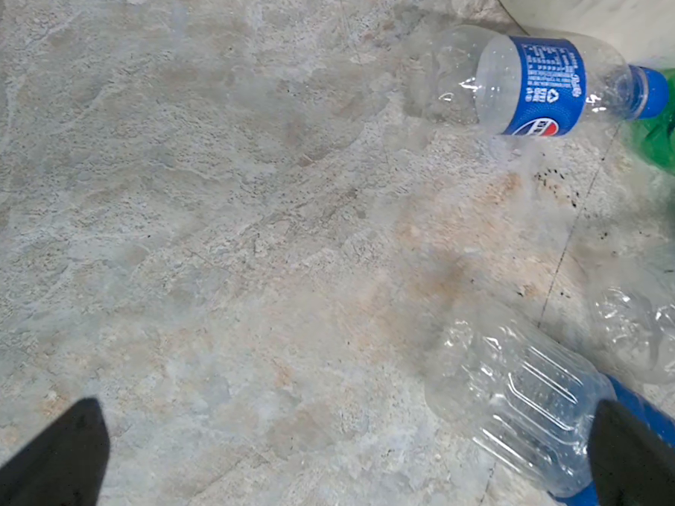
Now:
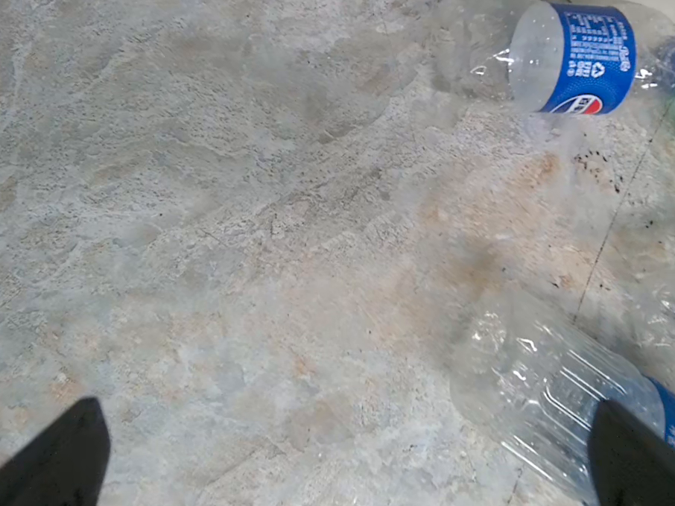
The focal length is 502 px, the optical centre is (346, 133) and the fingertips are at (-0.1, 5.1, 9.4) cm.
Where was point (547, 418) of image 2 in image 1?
[513, 410]
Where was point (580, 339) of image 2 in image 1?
[543, 341]
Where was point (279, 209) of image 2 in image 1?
[262, 228]
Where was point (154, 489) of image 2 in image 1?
[143, 502]
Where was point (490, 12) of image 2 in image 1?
[456, 44]
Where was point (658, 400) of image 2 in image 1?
[613, 392]
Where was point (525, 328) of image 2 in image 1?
[491, 330]
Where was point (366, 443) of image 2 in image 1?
[346, 449]
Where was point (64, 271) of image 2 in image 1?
[55, 292]
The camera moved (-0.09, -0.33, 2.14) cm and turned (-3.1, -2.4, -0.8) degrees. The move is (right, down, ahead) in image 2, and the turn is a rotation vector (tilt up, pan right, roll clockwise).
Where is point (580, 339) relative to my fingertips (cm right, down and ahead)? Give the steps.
Match in image 1: (543, 341)
Lens distortion: small
Corrected for the turn = (543, 341) rotated by (3.1, 2.4, 0.8) degrees = (561, 316)
Disparity in y = 316 - 339 = -23 px
Pixels from centre = 316 - 133 = 183 px
Depth = (focal length * move down - pixels from centre * move ahead) / disparity = (502 * (-0.33) - 183 * 2.14) / (-23) = (-165.66 - 391.62) / (-23) = -557.28 / (-23) = 24.2 cm
Right of the camera ~ 11.4 cm
Down from the camera ~ 9.3 cm
Offset = (right, down, depth) - fingertips = (11.4, 9.3, 24.2) - (-0.1, 5.1, 9.4) = (11.5, 4.2, 14.8) cm
Between the fingers? no
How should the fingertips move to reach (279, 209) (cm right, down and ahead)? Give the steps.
Match in image 1: (262, 228)
Lens distortion: small, but non-square pixels can throw off triangulation
Depth by eye ~ 27.6 cm
Right of the camera ~ -3.7 cm
Down from the camera ~ 3.9 cm
Offset = (right, down, depth) - fingertips = (-3.7, 3.9, 27.6) - (-0.1, 5.1, 9.4) = (-3.6, -1.2, 18.2) cm
Between the fingers? no
